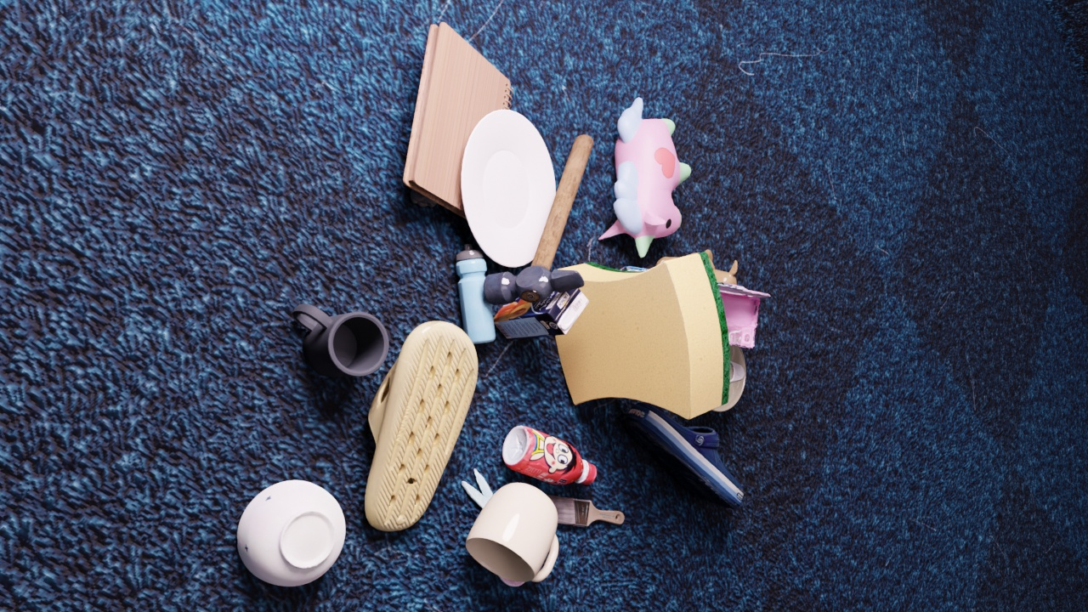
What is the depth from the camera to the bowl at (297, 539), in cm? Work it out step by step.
Opposite edges: (236, 533), (345, 533)
True size across the view ≈ 11.8 cm
Apparent size = 345 - 236 = 109 px
Focal length ≈ 780 px
Distance from the camera = focal length × true size / apparent size = 780 × 11.8 / 109 = 84.4 cm
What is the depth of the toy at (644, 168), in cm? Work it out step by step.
Opposite edges: (660, 118), (639, 257)
True size across the view ≈ 21.2 cm
Apparent size = √((660 - 639)² + (257 - 118)²) = 141 px
Distance from the camera = focal length × true size / apparent size = 780 × 21.2 / 141 = 117.3 cm
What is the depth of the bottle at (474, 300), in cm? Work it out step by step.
Opposite edges: (468, 244), (481, 343)
True size across the view ≈ 13.0 cm
Apparent size = √((481 - 468)² + (343 - 244)²) = 100 px
Distance from the camera = focal length × true size / apparent size = 780 × 13.0 / 100 = 101.4 cm
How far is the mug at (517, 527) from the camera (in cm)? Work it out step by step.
Opposite edges: (513, 482), (513, 584)
True size across the view ≈ 12.9 cm
Apparent size = 584 - 482 = 102 px
Distance from the camera = focal length × true size / apparent size = 780 × 12.9 / 102 = 98.6 cm
